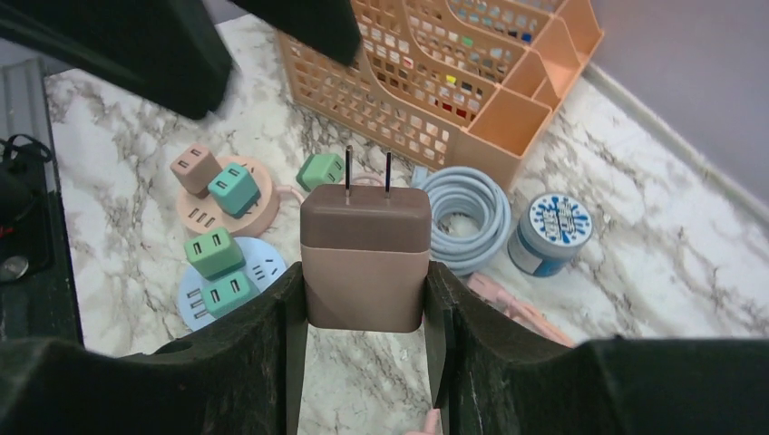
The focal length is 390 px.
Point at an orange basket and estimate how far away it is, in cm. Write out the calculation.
Location: (452, 90)
Edges: (292, 93), (566, 93)
Span in the image = 566 − 292 = 274 px
Actual span ≈ 36.0 cm
Distance = focal length × actual span ÷ span in the image = 390 × 36.0 ÷ 274 = 51.2 cm
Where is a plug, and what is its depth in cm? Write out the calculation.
Location: (364, 222)
Edges: (300, 235), (430, 242)
Span in the image = √((430 − 300)² + (242 − 235)²) = 130 px
Actual span ≈ 3.9 cm
Distance = focal length × actual span ÷ span in the image = 390 × 3.9 ÷ 130 = 11.7 cm
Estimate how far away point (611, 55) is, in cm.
56.4
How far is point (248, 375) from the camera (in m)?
0.073
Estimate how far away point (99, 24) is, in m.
0.065
